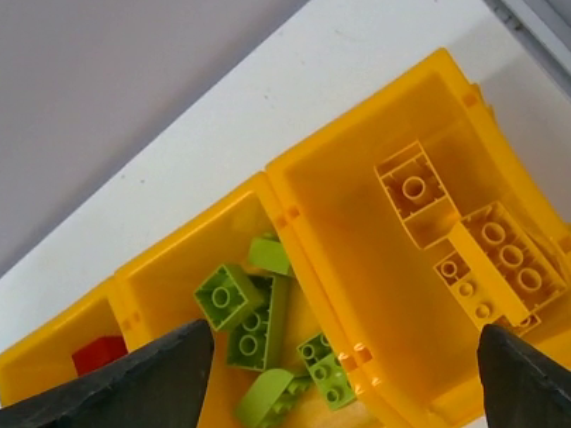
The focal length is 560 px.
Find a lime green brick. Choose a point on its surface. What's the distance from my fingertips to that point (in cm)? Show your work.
Where the fingertips would meet: pixel (342, 336), depth ≈ 14.9 cm
Lime green brick: pixel (255, 341), depth ≈ 36.0 cm
Ahead = object depth - fingertip depth = 36.0 - 14.9 = 21.1 cm
Right of the fingertips ≈ -6.4 cm
Down from the fingertips ≈ 2.9 cm
Distance = √(ahead² + right² + down²) = √(21.1² + (-6.4)² + 2.9²) = 22.2 cm
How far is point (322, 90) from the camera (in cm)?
39.0
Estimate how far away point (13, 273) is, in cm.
47.4
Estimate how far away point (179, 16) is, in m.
0.362
